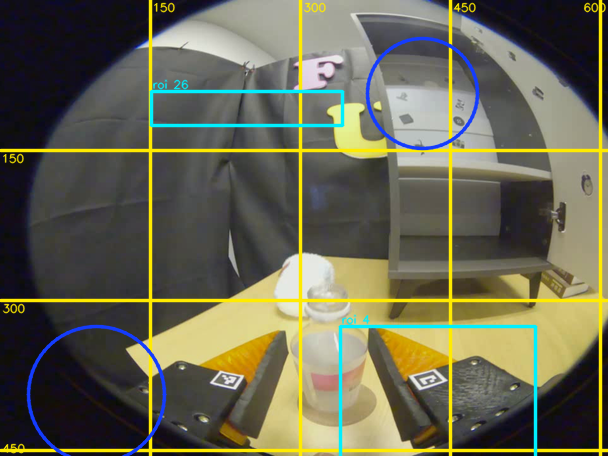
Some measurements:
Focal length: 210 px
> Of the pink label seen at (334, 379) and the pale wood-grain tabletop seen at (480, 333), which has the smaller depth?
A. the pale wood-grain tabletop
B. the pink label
B. the pink label
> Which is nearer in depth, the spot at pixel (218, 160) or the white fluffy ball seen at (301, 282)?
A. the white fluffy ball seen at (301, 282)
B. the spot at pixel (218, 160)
A. the white fluffy ball seen at (301, 282)
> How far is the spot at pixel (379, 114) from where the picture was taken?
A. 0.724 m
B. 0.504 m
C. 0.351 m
A. 0.724 m
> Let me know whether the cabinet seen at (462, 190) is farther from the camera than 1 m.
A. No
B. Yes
A. No
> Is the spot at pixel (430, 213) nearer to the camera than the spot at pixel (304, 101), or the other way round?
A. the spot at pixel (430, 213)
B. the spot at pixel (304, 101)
A. the spot at pixel (430, 213)
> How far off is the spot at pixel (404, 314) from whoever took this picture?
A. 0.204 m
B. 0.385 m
B. 0.385 m
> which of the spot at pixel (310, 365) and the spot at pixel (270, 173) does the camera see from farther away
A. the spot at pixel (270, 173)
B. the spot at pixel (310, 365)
A. the spot at pixel (270, 173)
